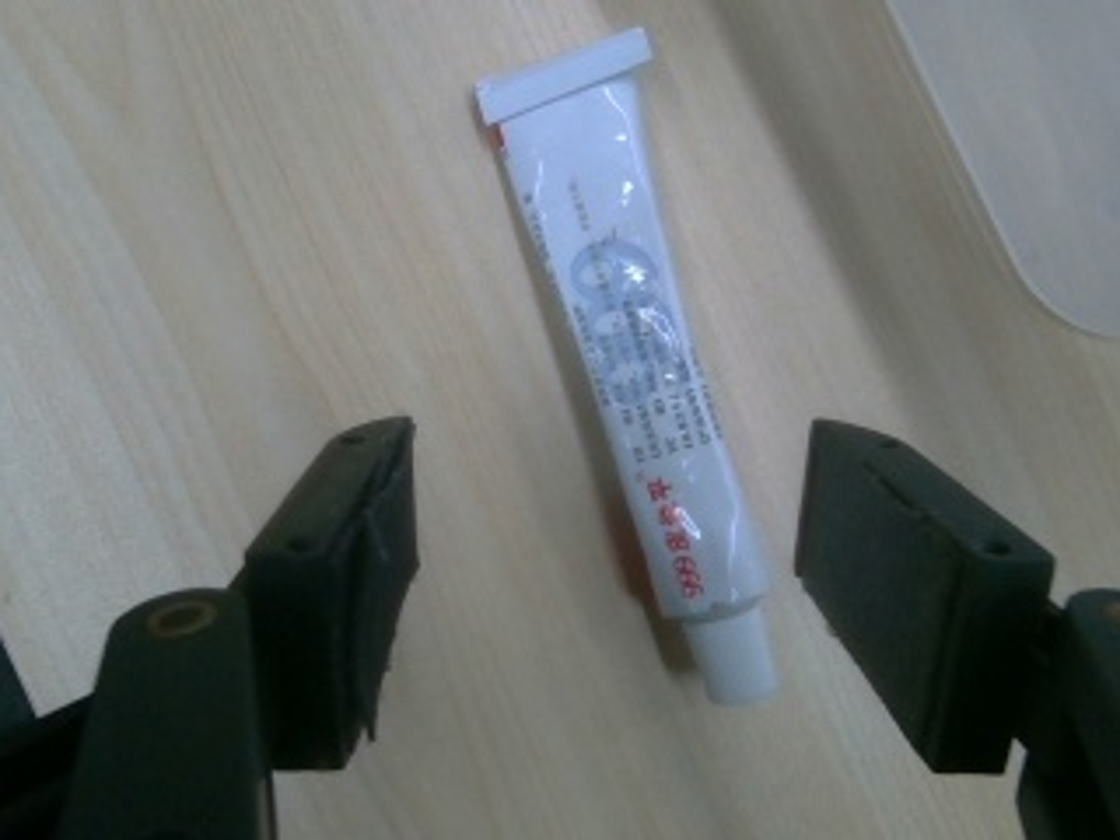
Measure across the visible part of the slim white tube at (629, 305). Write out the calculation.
Real size: about 12.7 cm
Edge pixels: (558, 56), (743, 703)
Size in the image = sqrt((743 - 558)^2 + (703 - 56)^2) = 673 px
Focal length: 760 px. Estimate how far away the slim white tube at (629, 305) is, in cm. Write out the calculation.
Depth = focal length * real size / size in the image = 760 * 12.7 / 673 = 14.3 cm
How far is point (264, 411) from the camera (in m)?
0.150
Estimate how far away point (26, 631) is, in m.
0.145
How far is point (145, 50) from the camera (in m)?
0.151
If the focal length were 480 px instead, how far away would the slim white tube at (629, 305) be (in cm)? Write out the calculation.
Depth = focal length * real size / size in the image = 480 * 12.7 / 673 = 9.1 cm
